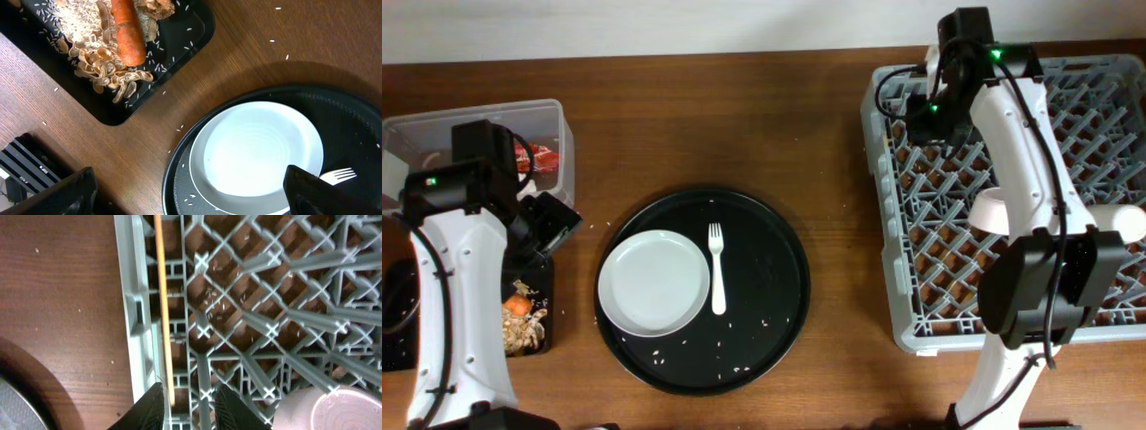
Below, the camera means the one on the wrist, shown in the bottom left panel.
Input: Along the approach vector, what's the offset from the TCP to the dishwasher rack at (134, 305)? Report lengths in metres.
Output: The dishwasher rack at (134, 305): 0.072 m.
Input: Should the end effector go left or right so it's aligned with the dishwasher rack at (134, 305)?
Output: Left, that's it.
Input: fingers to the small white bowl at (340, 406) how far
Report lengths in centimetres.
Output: That's about 17.4 cm.
